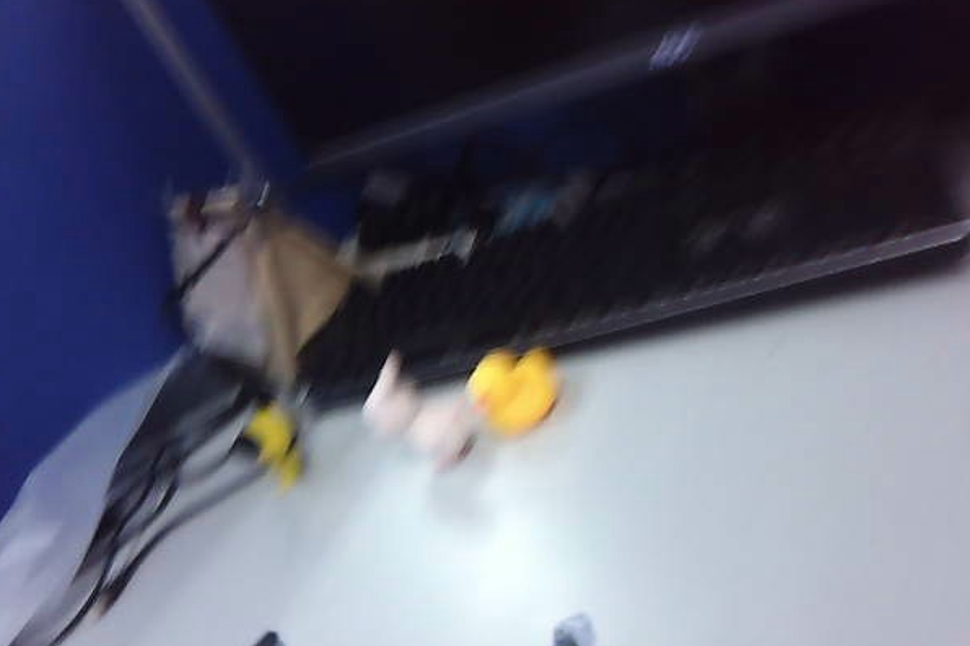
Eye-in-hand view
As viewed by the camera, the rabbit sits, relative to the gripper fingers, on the left.
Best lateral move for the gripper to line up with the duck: right.
